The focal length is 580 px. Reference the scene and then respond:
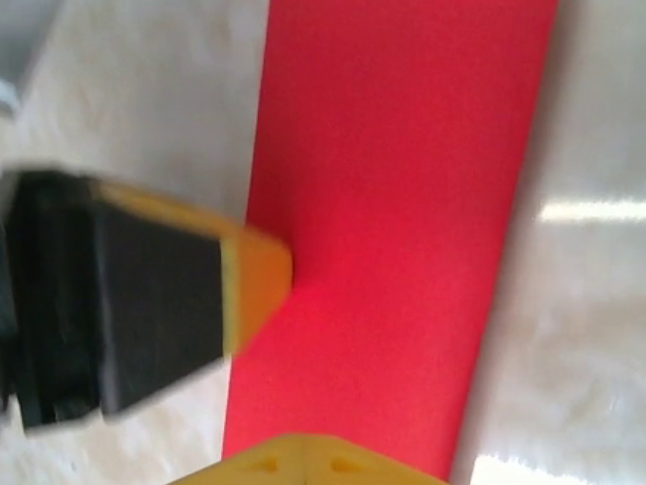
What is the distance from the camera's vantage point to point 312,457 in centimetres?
8.0

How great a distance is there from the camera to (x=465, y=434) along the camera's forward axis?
157 millimetres

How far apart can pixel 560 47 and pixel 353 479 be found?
10.7 centimetres

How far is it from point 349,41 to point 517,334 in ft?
0.302

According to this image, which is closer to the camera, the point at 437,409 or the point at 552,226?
the point at 552,226

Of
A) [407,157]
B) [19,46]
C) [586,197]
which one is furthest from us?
[407,157]

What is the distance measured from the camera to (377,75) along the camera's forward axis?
0.160m

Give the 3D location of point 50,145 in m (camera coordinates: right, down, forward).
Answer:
(-0.129, -0.046, 0.269)

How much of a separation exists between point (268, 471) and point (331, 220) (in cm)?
10.4

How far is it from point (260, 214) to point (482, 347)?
83 millimetres

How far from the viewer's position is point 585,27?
0.423ft

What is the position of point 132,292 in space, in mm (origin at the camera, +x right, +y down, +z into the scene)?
(-44, 12, 133)

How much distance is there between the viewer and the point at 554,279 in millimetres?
139

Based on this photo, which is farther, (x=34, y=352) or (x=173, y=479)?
(x=173, y=479)

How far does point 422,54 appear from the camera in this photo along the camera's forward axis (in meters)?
0.152

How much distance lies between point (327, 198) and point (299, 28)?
0.171 ft

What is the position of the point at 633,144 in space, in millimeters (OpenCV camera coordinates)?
(67, -21, 126)

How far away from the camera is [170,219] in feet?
0.459

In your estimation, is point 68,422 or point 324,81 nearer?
point 68,422

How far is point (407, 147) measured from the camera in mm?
157

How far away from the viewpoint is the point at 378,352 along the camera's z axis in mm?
170

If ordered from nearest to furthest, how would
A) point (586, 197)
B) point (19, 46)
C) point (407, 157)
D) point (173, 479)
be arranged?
point (19, 46)
point (586, 197)
point (407, 157)
point (173, 479)

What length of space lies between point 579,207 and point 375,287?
2.34 inches
